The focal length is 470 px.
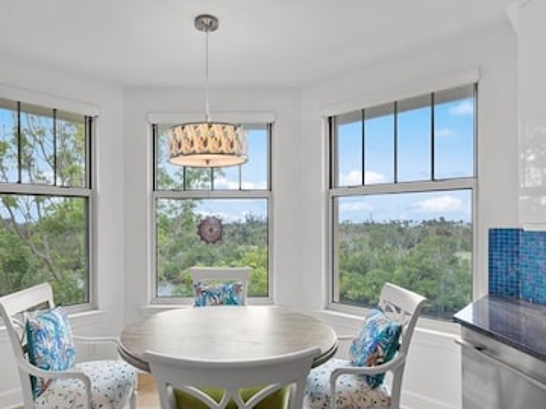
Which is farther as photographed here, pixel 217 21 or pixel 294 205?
pixel 294 205

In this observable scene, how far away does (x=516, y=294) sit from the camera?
2.81 meters

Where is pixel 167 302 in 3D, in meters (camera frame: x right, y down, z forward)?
(-0.94, 0.87, 4.06)

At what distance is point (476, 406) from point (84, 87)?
137 inches

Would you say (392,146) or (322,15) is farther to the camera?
(392,146)

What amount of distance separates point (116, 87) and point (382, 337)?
301cm

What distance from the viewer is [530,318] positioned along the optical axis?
2215 millimetres

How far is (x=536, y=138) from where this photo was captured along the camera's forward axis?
2132mm

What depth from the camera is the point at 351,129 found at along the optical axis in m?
3.98

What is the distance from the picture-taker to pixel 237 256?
13.6 ft

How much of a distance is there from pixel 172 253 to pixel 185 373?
2.85 metres

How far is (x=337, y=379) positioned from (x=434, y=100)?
2.15 metres

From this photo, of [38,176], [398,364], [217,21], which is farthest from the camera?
[38,176]

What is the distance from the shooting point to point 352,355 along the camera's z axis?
2.48m

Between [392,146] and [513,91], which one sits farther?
[392,146]

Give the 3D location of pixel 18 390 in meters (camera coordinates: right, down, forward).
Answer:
(-1.87, 1.37, 3.25)

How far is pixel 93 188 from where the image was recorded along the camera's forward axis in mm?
3851

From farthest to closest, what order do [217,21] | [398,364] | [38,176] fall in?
[38,176], [217,21], [398,364]

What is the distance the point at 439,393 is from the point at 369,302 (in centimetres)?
82

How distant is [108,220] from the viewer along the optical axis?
3.89 m

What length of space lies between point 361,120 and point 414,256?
116cm

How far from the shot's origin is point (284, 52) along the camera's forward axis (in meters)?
3.38

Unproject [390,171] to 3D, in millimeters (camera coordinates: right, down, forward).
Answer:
(889, -242, 3742)
